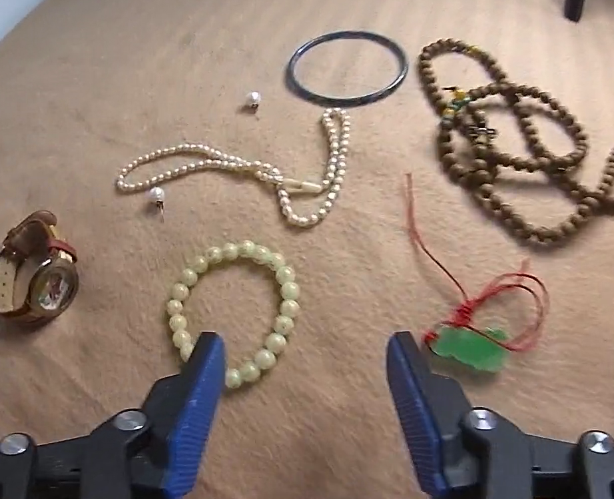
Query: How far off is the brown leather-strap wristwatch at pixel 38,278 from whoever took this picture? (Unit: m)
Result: About 0.17 metres.
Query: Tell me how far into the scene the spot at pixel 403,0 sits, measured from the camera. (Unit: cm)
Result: About 25 centimetres.
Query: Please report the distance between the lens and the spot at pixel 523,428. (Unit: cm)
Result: About 13 centimetres.
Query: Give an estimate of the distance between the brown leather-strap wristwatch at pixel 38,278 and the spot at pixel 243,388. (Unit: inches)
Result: About 5 inches.
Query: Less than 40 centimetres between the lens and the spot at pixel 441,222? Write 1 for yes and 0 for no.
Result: 1
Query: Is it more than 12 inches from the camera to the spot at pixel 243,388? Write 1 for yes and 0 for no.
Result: 0
